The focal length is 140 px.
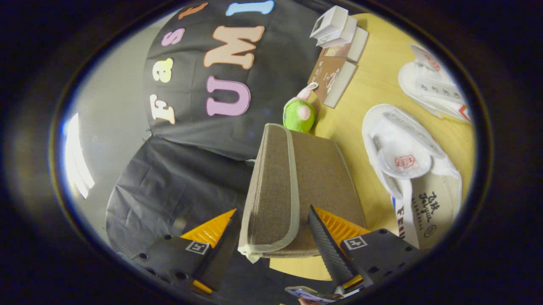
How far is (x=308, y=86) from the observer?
41.6 centimetres

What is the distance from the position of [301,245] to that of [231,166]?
1.062 meters

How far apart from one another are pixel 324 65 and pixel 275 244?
0.552m

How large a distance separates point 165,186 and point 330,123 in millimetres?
1187

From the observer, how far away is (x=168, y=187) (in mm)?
836

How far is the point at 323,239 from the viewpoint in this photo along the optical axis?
0.087 m

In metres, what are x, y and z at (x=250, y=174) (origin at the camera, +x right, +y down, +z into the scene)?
(-0.189, 0.153, 1.079)

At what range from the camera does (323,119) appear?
0.394 metres

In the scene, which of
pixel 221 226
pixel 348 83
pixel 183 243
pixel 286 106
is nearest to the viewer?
pixel 183 243

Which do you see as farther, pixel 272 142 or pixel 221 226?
pixel 272 142

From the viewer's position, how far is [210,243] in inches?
2.78

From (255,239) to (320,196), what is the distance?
0.104 m

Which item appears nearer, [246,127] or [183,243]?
[183,243]

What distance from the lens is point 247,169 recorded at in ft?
3.640

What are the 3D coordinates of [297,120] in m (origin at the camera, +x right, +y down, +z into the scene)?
(0.072, -0.136, 0.426)

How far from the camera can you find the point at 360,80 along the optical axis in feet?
0.753

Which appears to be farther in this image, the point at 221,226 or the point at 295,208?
the point at 295,208

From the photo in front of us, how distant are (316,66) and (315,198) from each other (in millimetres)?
582

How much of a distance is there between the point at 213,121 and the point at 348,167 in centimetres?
100.3

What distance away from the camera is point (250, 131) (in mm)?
1002

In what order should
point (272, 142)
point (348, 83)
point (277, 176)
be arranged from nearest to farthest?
point (277, 176) → point (272, 142) → point (348, 83)

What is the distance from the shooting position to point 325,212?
125mm

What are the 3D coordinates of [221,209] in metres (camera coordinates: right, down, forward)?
(-0.361, 0.406, 0.836)
